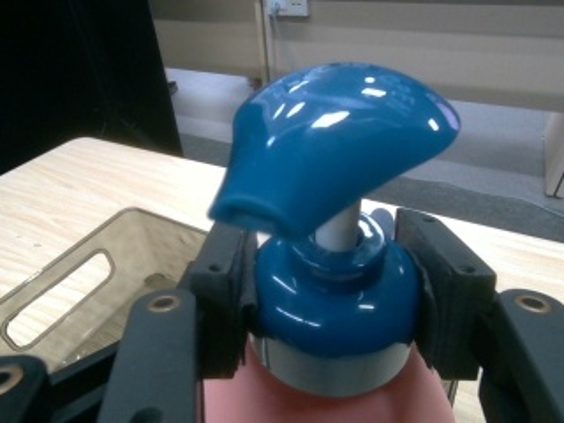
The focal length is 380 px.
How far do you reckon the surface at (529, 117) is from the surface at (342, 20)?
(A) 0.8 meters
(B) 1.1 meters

B

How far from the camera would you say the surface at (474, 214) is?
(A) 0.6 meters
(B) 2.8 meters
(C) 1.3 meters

C

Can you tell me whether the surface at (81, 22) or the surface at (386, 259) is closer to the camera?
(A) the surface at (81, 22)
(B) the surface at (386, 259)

B

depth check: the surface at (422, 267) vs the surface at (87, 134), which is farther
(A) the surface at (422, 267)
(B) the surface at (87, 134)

B

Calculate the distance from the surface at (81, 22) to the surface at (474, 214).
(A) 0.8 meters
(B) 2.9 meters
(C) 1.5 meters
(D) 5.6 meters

C

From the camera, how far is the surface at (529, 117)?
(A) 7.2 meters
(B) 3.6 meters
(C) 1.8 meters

C

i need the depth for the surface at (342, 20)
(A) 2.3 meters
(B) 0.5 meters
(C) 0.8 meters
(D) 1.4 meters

D

